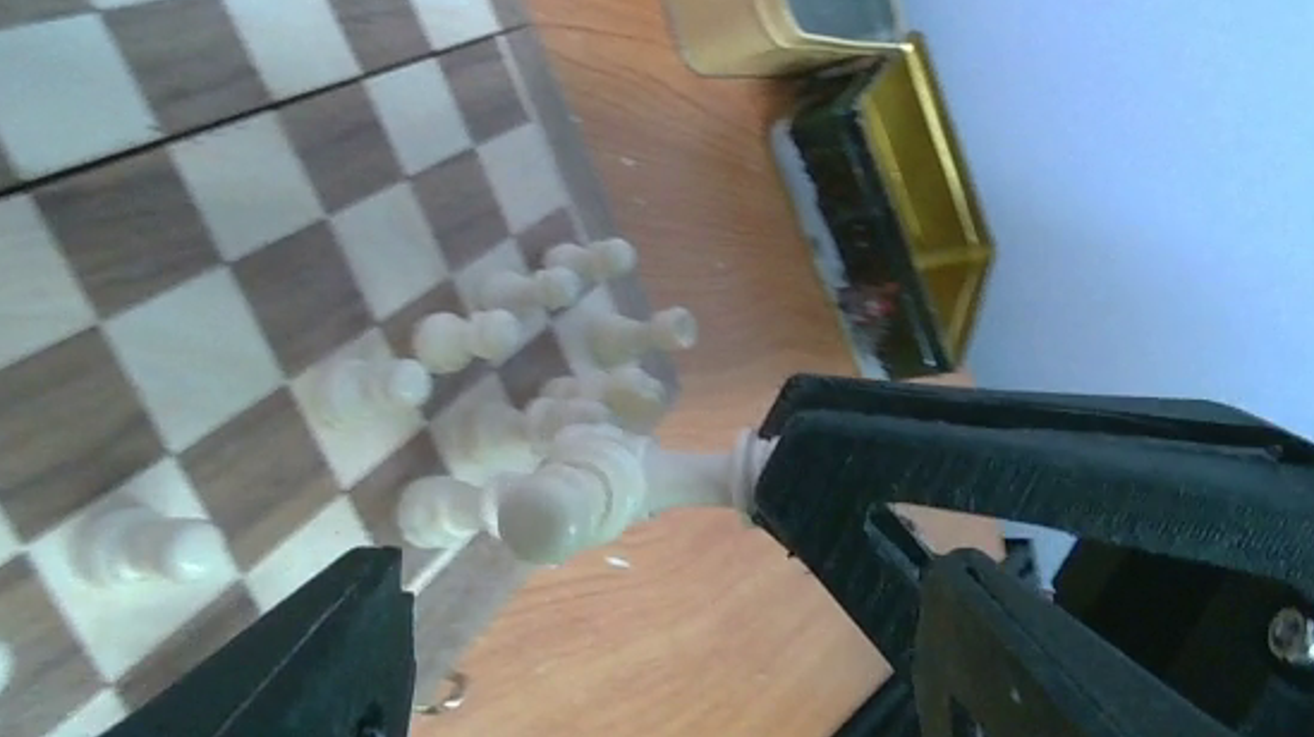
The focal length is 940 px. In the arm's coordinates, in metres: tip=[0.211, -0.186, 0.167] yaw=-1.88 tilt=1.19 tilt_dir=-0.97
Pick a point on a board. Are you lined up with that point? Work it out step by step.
Board: pixel (233, 113)
Going straight down, the gripper lands at: (44, 622)
Error right in the image: about 0.014 m
Error up in the image: about 0.110 m
Image right, in the arm's axes = (cos(yaw), sin(yaw)) = (cos(-1.88), sin(-1.88)) = (-0.304, -0.953)
Image up, in the arm's axes = (-sin(yaw), cos(yaw)) = (0.953, -0.304)
Move = error right * image right + error up * image up = 0.014 * (-0.304, -0.953) + 0.110 * (0.953, -0.304) = (0.101, -0.047) m
New position = tip + move = (0.211, -0.186) + (0.101, -0.047) = (0.312, -0.233) m
Length of the move = sqrt(0.101^2 + (-0.047)^2) = 0.111 m
Lined up (within 0.02 m)? 0.111 >= 0.02, so no
